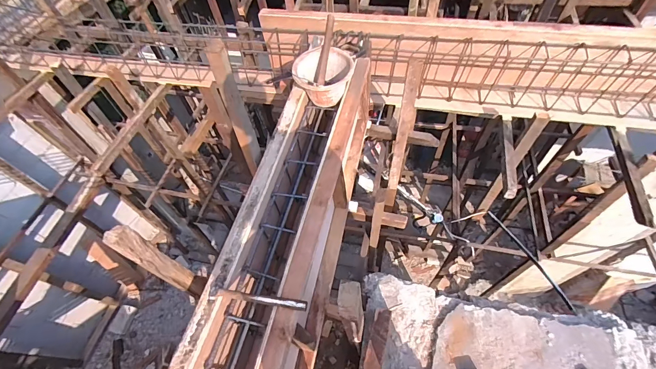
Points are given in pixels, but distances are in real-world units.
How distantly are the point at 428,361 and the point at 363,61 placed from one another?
1.25 metres

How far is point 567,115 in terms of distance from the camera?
69.55 inches

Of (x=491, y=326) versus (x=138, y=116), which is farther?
(x=138, y=116)

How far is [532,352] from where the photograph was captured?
115.8 centimetres

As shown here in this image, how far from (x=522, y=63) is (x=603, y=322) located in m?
1.25

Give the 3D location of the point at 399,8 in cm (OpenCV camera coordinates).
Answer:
(54.9, -134.8, 241.6)

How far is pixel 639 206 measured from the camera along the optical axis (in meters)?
1.45

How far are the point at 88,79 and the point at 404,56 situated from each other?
222.4 centimetres

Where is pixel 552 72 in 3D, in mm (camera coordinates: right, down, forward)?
(1170, -586, 1650)

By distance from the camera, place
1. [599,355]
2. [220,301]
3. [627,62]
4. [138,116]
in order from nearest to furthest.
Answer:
[220,301] → [599,355] → [627,62] → [138,116]

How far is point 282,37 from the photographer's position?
6.094 feet

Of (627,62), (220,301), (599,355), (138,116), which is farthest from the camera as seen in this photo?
(138,116)

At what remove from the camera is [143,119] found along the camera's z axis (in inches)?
78.83

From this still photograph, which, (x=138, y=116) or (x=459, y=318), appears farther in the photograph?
(x=138, y=116)

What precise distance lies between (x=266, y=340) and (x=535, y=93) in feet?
6.05

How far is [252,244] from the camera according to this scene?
1086 mm

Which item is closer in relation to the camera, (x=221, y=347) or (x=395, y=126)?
(x=221, y=347)

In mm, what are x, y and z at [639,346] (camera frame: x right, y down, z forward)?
(1147, 597, 1164)

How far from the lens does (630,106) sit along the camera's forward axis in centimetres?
167.2

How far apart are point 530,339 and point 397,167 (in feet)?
3.57

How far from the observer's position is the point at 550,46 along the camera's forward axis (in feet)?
5.08

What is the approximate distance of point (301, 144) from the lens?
4.692 feet

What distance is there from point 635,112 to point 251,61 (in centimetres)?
226.5
